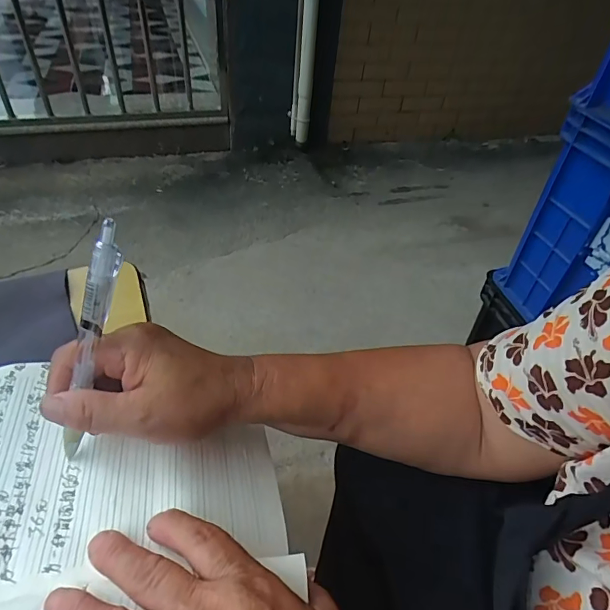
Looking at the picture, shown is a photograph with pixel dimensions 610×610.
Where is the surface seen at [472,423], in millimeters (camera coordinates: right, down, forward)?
(120, 85, 310)

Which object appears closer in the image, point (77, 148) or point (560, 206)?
point (560, 206)

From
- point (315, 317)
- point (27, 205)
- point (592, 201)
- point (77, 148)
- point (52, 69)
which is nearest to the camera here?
point (592, 201)

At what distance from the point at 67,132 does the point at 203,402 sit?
1.70 metres

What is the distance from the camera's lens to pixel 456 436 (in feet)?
1.01

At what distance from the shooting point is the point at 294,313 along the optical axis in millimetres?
1128

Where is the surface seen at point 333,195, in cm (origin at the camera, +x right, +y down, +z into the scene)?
(11.0, -41.9, 165.2)

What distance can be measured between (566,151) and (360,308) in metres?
0.67

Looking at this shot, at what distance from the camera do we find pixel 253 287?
115.8cm

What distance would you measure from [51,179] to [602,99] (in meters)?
1.62

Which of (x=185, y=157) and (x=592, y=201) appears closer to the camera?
(x=592, y=201)

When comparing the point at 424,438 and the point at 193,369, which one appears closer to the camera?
the point at 193,369

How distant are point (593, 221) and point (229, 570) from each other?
58.9cm

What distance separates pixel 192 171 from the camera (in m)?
1.66

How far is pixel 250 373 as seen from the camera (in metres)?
0.27

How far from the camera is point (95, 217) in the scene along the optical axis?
1.40 meters

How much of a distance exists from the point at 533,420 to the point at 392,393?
0.289 ft

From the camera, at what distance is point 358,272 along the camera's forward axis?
1.29m

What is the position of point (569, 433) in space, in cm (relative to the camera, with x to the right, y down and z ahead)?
(15.4, 7.5, 25.3)

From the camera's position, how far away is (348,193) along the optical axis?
65.33 inches

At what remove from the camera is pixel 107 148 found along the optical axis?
167.4 centimetres

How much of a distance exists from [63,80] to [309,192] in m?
1.31

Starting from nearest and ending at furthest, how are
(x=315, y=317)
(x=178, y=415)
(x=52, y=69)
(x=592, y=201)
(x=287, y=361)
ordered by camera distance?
(x=178, y=415) < (x=287, y=361) < (x=592, y=201) < (x=315, y=317) < (x=52, y=69)
